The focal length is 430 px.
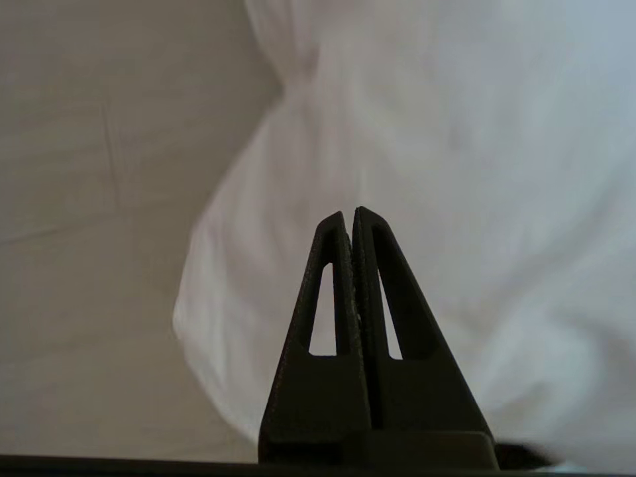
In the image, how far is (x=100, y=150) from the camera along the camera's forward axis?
0.715 m

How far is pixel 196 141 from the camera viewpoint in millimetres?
717

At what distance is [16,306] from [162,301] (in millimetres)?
238

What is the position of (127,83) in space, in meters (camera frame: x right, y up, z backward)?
(-0.329, 0.267, -0.737)

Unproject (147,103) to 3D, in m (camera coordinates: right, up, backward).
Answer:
(-0.291, 0.231, -0.731)

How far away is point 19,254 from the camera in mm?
687

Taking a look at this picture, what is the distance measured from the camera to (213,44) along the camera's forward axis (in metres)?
0.747

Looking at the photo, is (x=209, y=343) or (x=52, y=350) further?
(x=52, y=350)

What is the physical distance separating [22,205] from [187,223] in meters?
0.279

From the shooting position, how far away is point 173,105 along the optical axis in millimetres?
729

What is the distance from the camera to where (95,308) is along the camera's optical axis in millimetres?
672

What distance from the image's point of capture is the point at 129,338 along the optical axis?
2.181 feet

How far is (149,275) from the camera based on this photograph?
0.679 m

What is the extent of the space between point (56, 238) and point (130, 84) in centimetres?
28.9

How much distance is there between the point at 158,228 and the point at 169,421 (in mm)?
300

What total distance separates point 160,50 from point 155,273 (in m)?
0.389

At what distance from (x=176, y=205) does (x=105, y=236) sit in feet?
0.408

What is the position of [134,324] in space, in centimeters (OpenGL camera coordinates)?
(-28.8, -13.5, -66.8)

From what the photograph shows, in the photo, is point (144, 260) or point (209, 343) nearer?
point (209, 343)

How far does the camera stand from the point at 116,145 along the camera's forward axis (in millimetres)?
717

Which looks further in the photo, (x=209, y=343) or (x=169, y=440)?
(x=169, y=440)
